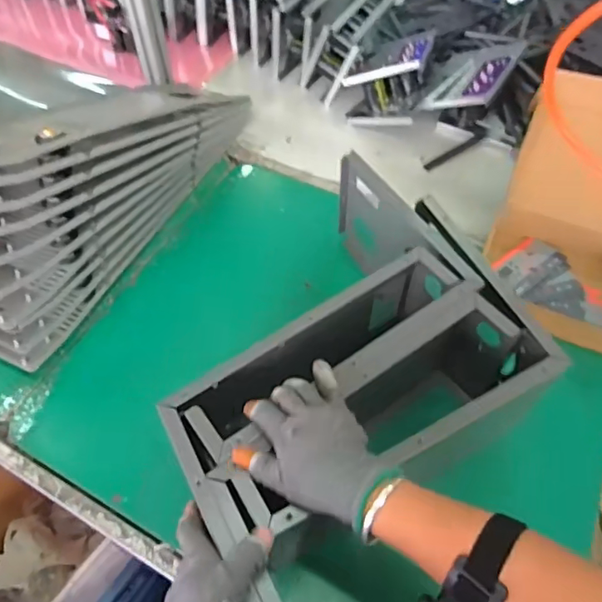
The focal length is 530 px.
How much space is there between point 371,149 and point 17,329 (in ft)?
2.297

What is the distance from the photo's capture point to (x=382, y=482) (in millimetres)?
420

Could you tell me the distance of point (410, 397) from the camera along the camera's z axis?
0.716 metres

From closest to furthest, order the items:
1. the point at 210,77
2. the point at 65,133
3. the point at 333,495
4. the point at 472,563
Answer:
the point at 472,563, the point at 333,495, the point at 65,133, the point at 210,77

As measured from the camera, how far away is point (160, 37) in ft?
3.005

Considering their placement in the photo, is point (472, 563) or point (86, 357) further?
point (86, 357)

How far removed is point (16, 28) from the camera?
4.607 feet

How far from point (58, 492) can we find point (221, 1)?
1.019 metres

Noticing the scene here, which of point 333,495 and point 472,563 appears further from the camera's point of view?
point 333,495

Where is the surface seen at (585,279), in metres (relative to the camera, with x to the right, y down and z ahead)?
(0.435, -0.033, 0.833)

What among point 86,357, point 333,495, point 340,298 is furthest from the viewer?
point 86,357

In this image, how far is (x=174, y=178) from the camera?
864 millimetres

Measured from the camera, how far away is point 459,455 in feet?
2.146

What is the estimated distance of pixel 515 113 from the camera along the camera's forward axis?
3.362 ft

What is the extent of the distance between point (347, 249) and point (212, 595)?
0.574 meters

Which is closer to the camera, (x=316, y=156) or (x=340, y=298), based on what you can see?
(x=340, y=298)

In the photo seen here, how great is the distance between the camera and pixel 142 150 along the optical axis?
2.549ft

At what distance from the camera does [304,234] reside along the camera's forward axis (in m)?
0.879

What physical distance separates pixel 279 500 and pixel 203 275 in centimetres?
46.0

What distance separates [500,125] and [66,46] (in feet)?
3.694

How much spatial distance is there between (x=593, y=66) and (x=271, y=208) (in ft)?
2.149

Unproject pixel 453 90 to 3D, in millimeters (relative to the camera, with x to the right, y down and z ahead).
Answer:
(276, -385, 982)

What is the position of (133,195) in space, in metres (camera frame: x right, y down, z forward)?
(-0.251, -0.157, 0.786)
